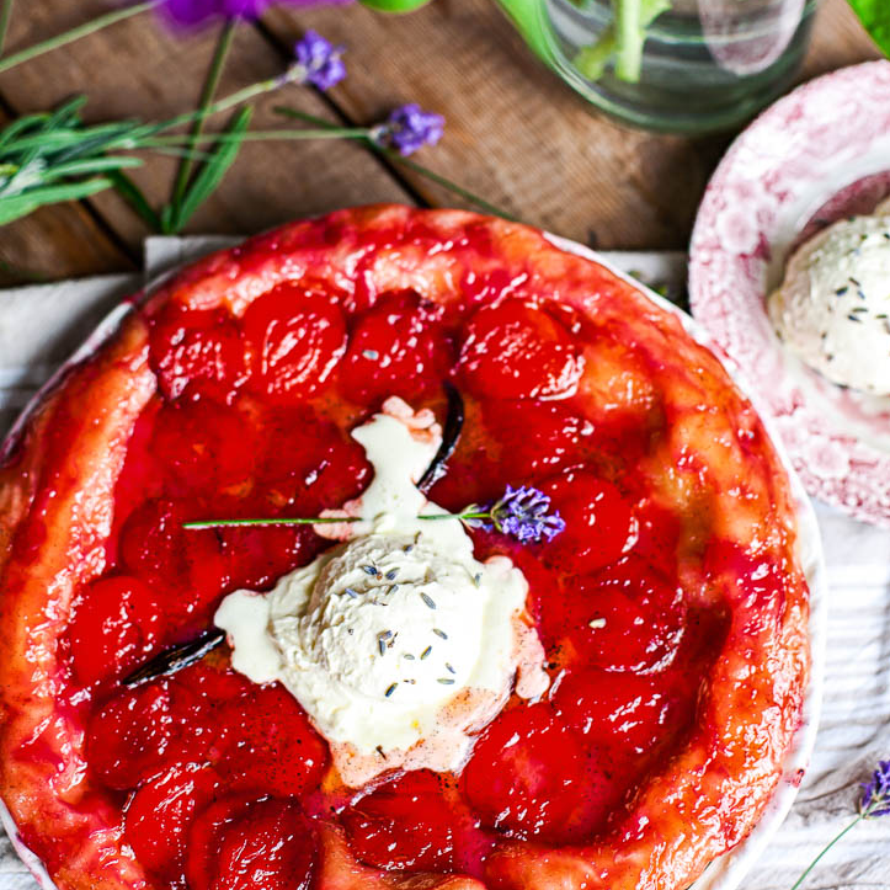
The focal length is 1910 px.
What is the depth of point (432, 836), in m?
0.612
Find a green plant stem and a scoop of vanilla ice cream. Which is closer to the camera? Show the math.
Green plant stem: at (201, 116), depth ≈ 71.5 cm
Scoop of vanilla ice cream: at (393, 622), depth ≈ 59.6 cm
Comparison: 59.6 < 71.5
Closer to the camera: scoop of vanilla ice cream
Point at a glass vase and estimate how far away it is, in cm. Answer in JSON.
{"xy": [682, 5], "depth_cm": 65.9}
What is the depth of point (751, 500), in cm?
62.8
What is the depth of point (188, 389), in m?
0.646
